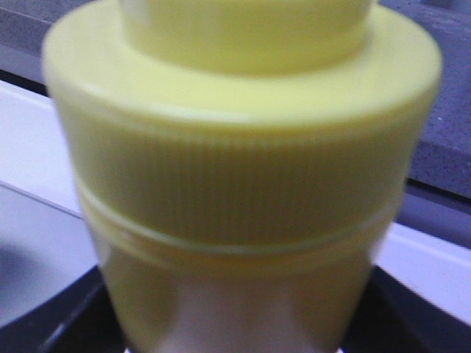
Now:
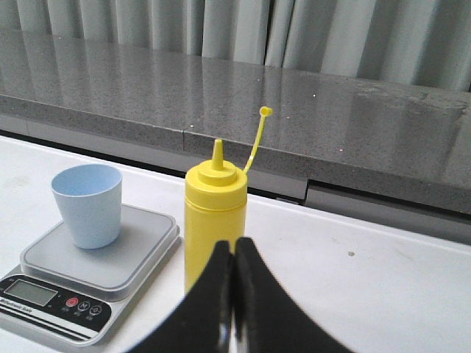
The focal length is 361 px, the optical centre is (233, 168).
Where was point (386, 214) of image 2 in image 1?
out of view
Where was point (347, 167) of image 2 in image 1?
[458, 156]
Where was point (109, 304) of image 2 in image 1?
out of view
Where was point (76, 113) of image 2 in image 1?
out of view
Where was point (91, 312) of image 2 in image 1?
out of view
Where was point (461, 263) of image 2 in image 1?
out of view
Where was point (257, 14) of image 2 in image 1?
out of view
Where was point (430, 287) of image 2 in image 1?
out of view
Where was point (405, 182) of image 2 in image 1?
out of view
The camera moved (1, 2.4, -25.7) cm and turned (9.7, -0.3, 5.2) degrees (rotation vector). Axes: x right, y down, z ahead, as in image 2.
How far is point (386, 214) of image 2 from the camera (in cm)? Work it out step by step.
Match in image 1: out of view, so can't triangulate
Estimated depth ≈ 57.5 cm
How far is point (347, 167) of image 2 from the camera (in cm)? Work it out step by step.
Match in image 1: (458, 156)
Lens distortion: small
Corrected for the turn = (458, 156) rotated by (-9.7, 0.3, -5.2) degrees = (462, 197)
Disparity in x = 462 - 347 = 115 px
Pixels from centre = 462 - 233 = 229 px
Depth = (focal length × move right - pixels from centre × move ahead) / disparity = (361 × 1 - 229 × (-25.7)) / 115 = (361 - (-5885.3)) / 115 = 6246.3 / 115 = 54.3 cm
